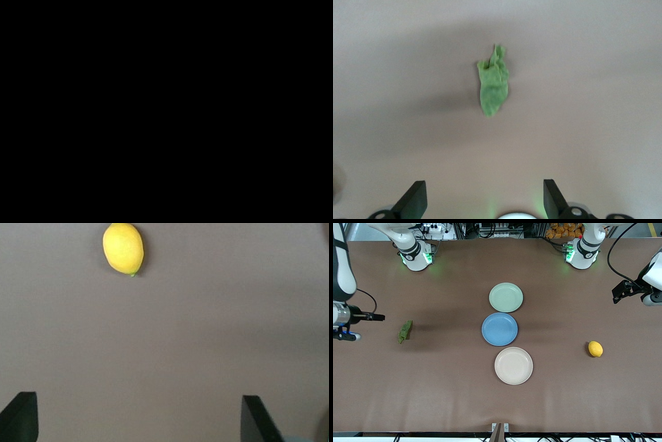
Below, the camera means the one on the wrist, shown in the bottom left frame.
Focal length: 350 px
how much do i slide the jaws over and up or down so they're lined up on the lemon at (x=122, y=247)
In centimetres, please. Tell me briefly.
Answer: 5.2 centimetres left and 8.1 centimetres up.
how much further does the gripper need to advance to be level with the lemon at (x=122, y=247)
In centimetres, please. Answer in a sentence.
Answer: That'd be 38.8 centimetres.
